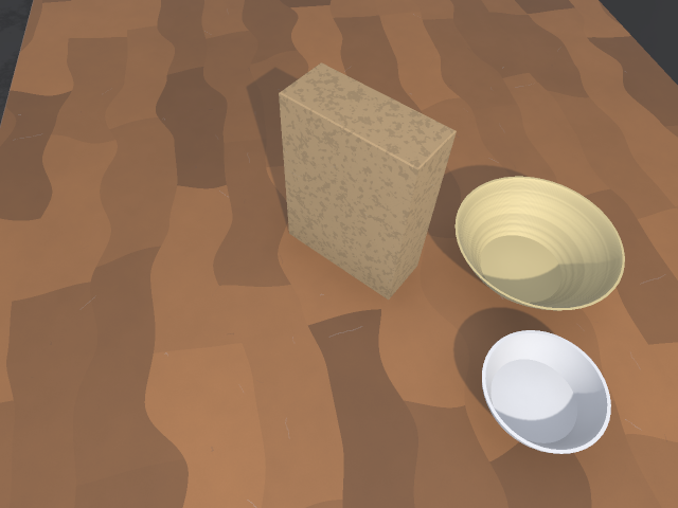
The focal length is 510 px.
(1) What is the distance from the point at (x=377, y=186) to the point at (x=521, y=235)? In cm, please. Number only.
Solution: 18
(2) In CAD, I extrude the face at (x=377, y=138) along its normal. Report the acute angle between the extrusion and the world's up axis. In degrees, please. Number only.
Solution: 1
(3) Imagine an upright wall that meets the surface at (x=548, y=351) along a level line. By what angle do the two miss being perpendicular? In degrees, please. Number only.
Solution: 65
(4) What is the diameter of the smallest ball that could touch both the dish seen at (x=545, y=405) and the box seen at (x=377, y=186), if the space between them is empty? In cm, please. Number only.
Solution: 8
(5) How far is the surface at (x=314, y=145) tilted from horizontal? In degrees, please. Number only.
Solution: 90
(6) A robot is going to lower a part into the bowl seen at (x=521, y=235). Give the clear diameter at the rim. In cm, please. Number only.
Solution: 12
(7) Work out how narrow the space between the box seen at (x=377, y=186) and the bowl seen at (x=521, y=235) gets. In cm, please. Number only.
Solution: 2
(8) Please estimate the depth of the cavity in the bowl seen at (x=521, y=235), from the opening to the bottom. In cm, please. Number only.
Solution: 4
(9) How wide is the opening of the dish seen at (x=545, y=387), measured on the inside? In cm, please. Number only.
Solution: 8
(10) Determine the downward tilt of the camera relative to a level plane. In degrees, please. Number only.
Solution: 55
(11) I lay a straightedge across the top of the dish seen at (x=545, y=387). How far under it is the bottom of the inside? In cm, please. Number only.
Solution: 2
